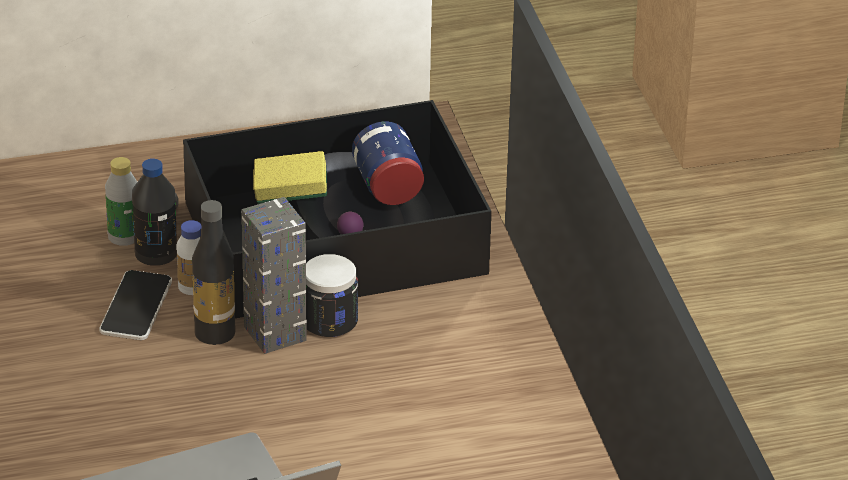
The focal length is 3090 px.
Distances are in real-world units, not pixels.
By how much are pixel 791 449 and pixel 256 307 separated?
139.7cm

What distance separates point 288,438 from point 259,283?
0.777 feet

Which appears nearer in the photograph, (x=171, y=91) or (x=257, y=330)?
(x=257, y=330)

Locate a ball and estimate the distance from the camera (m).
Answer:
[349, 223], 4.636 m

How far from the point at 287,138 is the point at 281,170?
0.126 meters

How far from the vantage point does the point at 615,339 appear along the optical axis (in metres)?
4.653

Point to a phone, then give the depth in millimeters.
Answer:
(135, 305), 4592 millimeters

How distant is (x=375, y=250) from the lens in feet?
15.047

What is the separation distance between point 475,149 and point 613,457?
157.7 centimetres

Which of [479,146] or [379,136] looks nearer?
[379,136]

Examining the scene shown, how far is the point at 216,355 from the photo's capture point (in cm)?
451.6

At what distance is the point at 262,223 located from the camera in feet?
14.467

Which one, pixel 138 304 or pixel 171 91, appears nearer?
pixel 138 304

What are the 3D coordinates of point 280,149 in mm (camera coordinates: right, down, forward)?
(-223, -140, 4798)

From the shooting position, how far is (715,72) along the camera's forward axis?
606.4 cm

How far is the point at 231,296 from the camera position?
177.18 inches

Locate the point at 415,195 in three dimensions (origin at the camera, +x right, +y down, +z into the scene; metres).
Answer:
(-0.013, -0.068, 4.714)

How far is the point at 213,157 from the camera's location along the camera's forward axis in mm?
4770

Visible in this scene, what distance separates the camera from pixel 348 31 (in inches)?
200.92
